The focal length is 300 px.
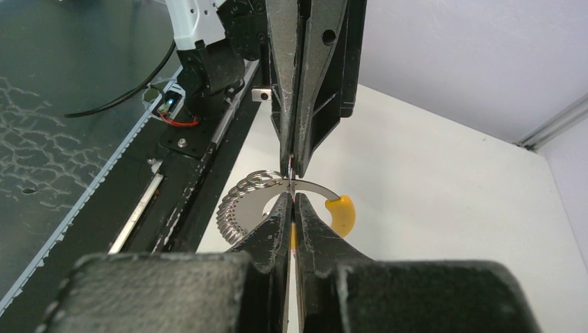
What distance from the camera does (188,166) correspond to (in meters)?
0.462

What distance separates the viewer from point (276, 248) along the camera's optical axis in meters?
0.082

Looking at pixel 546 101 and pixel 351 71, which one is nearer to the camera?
pixel 351 71

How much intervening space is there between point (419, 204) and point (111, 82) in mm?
586

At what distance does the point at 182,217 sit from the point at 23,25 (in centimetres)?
46.3

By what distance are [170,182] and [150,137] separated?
0.087 m

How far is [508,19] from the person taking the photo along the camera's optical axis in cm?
58.5

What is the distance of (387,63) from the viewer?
716mm

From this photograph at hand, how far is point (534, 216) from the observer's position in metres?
0.619

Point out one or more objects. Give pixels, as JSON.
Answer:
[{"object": "keyring", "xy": [340, 211]}]

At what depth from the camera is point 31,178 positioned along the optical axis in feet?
1.275

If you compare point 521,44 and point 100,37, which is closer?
point 100,37

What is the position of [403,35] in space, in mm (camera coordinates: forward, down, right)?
(655, -289, 235)

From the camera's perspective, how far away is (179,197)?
1.421 ft

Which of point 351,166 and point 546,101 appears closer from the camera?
point 351,166

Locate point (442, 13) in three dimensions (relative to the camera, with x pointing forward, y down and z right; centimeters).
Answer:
(60.3, -31.2, 29.8)

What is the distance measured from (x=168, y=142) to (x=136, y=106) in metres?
0.094

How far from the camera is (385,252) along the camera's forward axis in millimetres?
478
